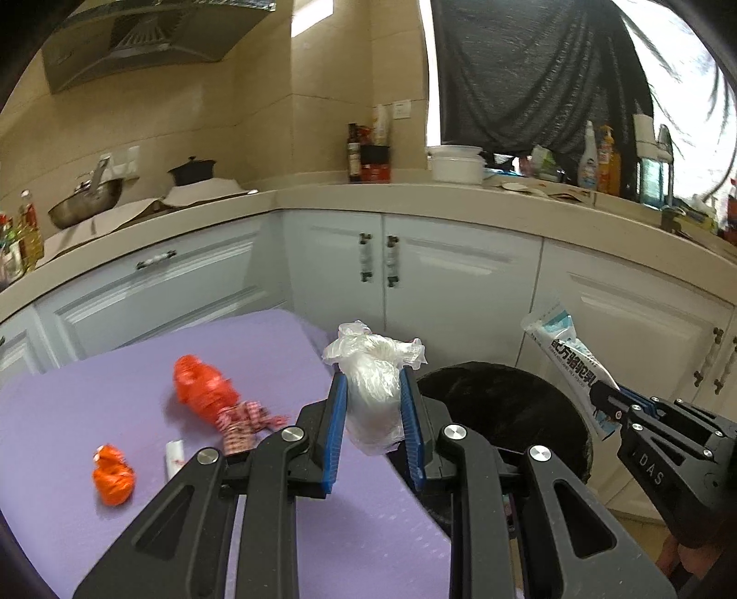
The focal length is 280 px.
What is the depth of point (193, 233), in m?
0.622
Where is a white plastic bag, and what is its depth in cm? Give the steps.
Position in the image: (369, 361)
Endpoints: (350, 438), (381, 336)
Size in pixels = √((381 - 350)² + (438 - 336)²) = 107 px
Real size ≈ 5.2 cm
Distance = focal length × real size / size in pixels = 280 × 5.2 / 107 = 13.6 cm
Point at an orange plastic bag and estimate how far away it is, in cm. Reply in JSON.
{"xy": [201, 385], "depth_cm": 20.7}
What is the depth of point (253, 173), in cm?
102.9
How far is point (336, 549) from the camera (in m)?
0.129
